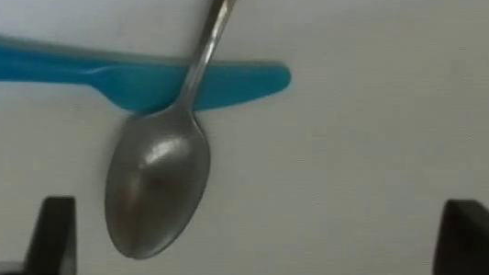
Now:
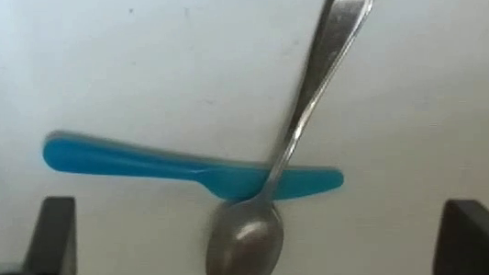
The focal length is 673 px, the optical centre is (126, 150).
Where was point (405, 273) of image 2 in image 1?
[372, 208]
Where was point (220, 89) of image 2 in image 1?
out of view
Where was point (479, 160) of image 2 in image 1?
[471, 47]
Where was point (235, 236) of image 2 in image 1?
[143, 162]
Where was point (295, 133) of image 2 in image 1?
[221, 16]
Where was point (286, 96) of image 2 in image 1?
out of view
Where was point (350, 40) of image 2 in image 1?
out of view
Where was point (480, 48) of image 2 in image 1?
out of view
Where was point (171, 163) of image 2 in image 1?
[53, 60]
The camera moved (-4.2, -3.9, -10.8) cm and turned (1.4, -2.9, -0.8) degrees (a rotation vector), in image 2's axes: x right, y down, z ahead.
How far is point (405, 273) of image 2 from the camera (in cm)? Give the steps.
Match in image 1: (372, 208)
Lens distortion: small
Corrected for the turn = (372, 208) rotated by (-1.4, 2.9, 0.8) degrees = (411, 230)
Shift in y = 230 − 273 = -43 px
Pixels from centre = 230 − 150 = 80 px
Depth = (focal length × move down − pixels from centre × move ahead) ÷ shift = (673 × (-3.9) − 80 × (-10.8)) ÷ (-43) = (-2624.7 − (-864)) ÷ (-43) = -1760.7 ÷ (-43) = 40.9 cm
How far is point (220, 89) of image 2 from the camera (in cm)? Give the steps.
Match in image 1: out of view, so can't triangulate
Depth ≈ 38.1 cm
